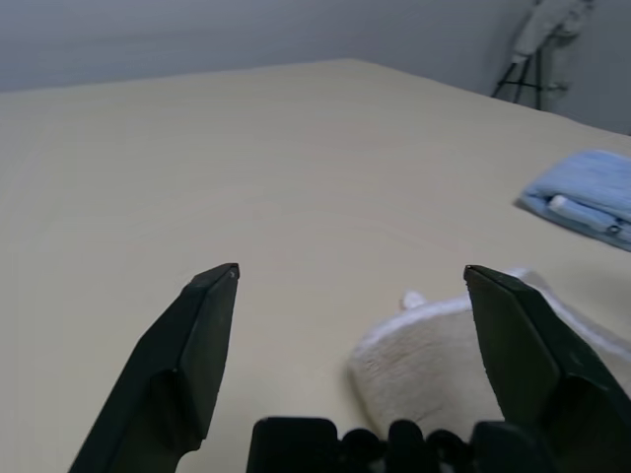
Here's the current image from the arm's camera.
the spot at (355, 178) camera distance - 43.2cm
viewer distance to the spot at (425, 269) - 30.5cm
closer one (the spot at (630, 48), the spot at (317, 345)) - the spot at (317, 345)
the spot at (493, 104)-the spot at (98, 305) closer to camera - the spot at (98, 305)
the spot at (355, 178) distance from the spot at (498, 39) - 179.3cm
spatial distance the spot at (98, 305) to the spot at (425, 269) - 23.8cm
